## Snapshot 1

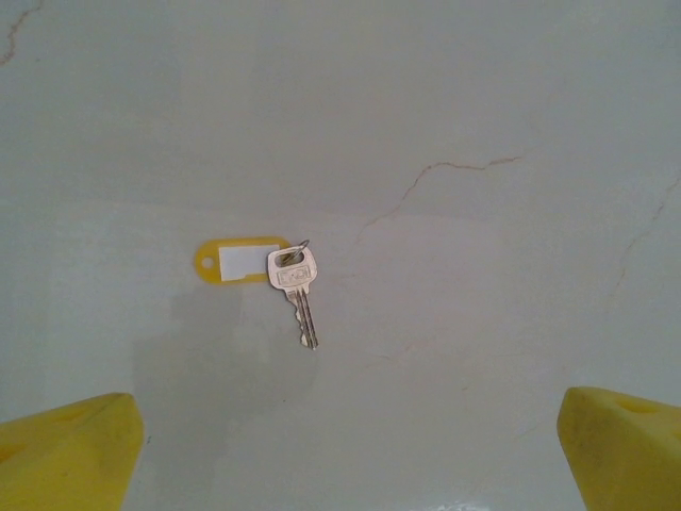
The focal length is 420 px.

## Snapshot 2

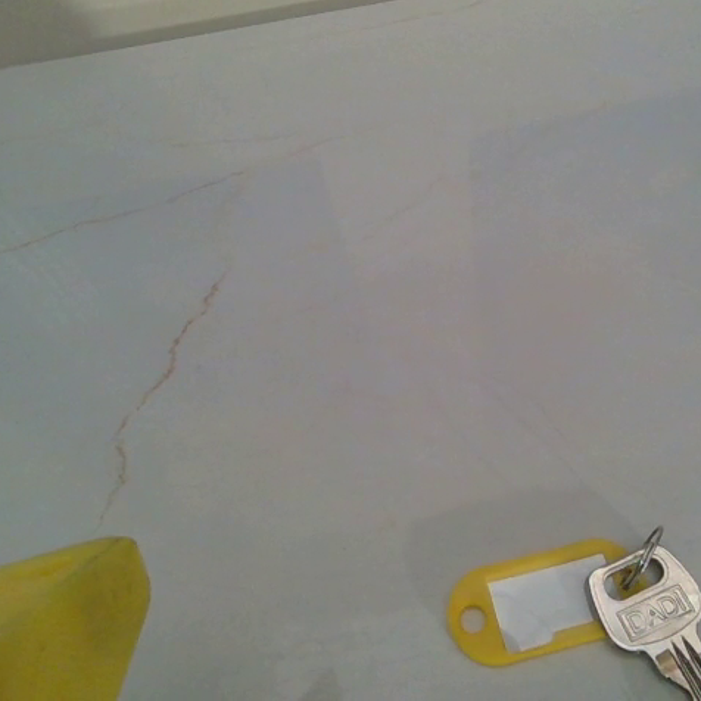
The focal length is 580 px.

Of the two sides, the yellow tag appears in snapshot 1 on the left.
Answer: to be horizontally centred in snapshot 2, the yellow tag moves left.
